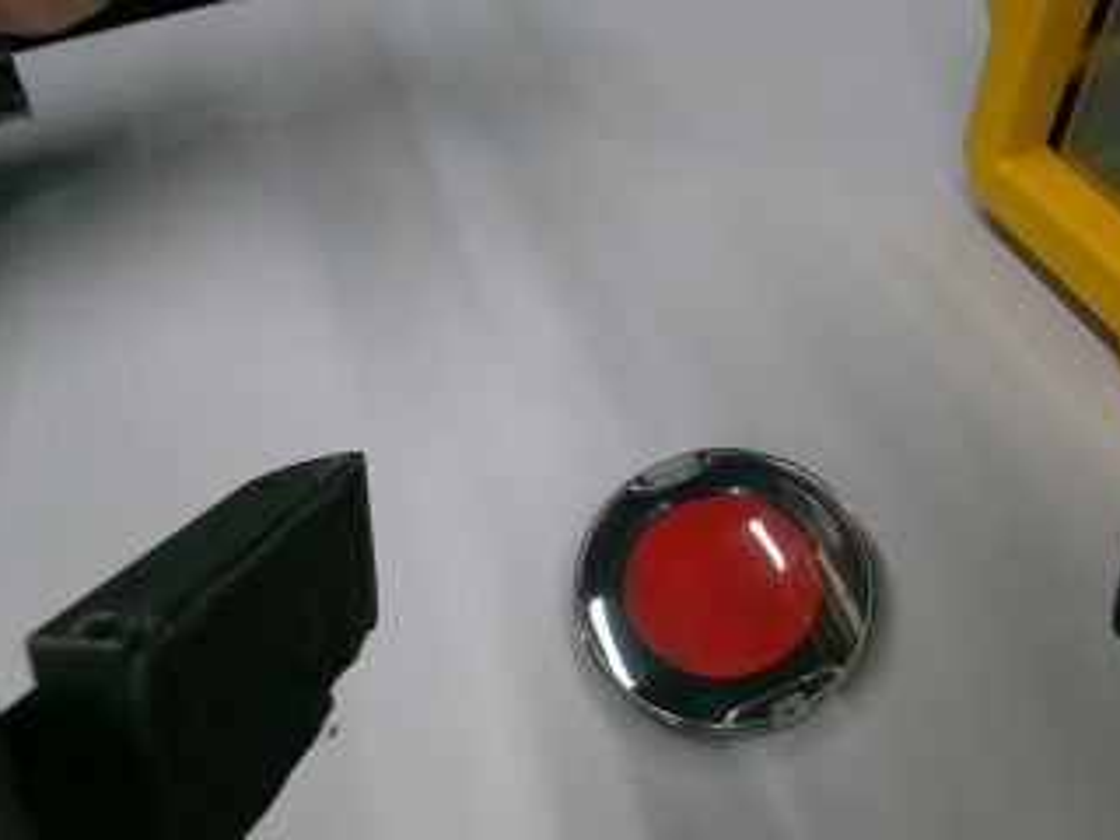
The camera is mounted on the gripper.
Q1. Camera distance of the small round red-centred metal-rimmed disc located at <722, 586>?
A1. 156 millimetres

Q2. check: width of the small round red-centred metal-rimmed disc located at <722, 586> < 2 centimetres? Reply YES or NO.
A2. NO

